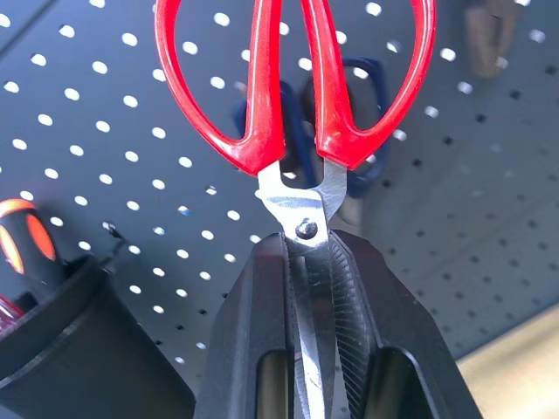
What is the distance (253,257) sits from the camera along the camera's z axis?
0.080m

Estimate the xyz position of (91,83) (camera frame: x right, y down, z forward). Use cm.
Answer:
(-10.3, -7.0, 18.7)

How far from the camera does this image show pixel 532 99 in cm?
21.1

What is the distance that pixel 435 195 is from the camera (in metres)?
0.239

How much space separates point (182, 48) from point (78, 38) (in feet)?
0.175

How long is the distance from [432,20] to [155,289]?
23.3 centimetres

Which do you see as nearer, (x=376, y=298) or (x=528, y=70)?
(x=376, y=298)

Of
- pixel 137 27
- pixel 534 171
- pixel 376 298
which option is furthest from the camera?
pixel 534 171

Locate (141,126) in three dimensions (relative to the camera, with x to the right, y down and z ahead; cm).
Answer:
(-7.9, -4.9, 19.8)

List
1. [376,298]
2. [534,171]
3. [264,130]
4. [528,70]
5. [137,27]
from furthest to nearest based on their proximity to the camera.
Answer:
[534,171] > [528,70] > [137,27] > [264,130] > [376,298]

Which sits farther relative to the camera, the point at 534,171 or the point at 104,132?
the point at 534,171

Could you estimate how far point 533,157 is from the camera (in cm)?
23.1

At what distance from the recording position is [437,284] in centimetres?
27.6

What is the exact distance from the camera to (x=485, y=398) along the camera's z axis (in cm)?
27.5

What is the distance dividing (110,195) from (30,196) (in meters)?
0.050

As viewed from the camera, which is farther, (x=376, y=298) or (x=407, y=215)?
(x=407, y=215)

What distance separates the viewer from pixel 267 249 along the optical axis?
8.3cm

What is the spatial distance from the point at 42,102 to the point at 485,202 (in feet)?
0.950

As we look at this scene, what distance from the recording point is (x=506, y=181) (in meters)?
0.238

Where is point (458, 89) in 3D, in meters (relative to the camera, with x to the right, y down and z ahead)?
(0.107, -0.074, 0.206)

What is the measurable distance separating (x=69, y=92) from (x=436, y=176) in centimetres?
23.0

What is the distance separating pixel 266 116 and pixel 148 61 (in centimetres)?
12.9

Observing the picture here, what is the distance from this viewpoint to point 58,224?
8.79 inches
